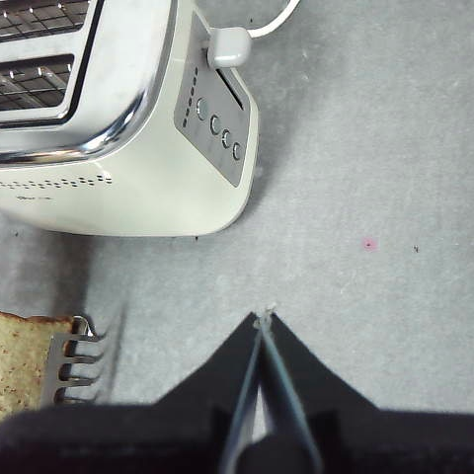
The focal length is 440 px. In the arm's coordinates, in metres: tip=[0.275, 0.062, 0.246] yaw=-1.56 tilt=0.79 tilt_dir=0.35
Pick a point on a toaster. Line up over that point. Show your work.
Toaster: pixel (94, 122)
Where the gripper would land: (361, 372)
Gap right in the picture ≈ -0.116 m
Gap up in the picture ≈ 0.122 m
Picture right, in the arm's axes = (cos(yaw), sin(yaw)) = (cos(-1.56), sin(-1.56)) = (0.011, -1.000)
Picture up, in the arm's axes = (-sin(yaw), cos(yaw)) = (1.000, 0.011)
Move = gap right × picture right + gap up × picture up = -0.116 × (0.011, -1.000) + 0.122 × (1.000, 0.011) = (0.121, 0.117) m
Target = tip + move = (0.275, 0.062) + (0.121, 0.117) = (0.396, 0.179) m
Distance to move = √(0.121² + 0.117²) = 0.168 m
Lined up before the move (within 0.02 m)? 0.168 ≥ 0.02, so no
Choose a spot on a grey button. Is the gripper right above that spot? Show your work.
Grey button: pixel (227, 140)
Where the gripper would land: (361, 372)
Gap right in the picture ≈ -0.077 m
Gap up in the picture ≈ 0.162 m
Picture right, in the arm's axes = (cos(yaw), sin(yaw)) = (cos(-1.56), sin(-1.56)) = (0.011, -1.000)
Picture up, in the arm's axes = (-sin(yaw), cos(yaw)) = (1.000, 0.011)
Move = gap right × picture right + gap up × picture up = -0.077 × (0.011, -1.000) + 0.162 × (1.000, 0.011) = (0.161, 0.079) m
Target = tip + move = (0.275, 0.062) + (0.161, 0.079) = (0.436, 0.141) m
Distance to move = √(0.161² + 0.079²) = 0.179 m
Lined up (within 0.02 m)? 0.179 ≥ 0.02, so no
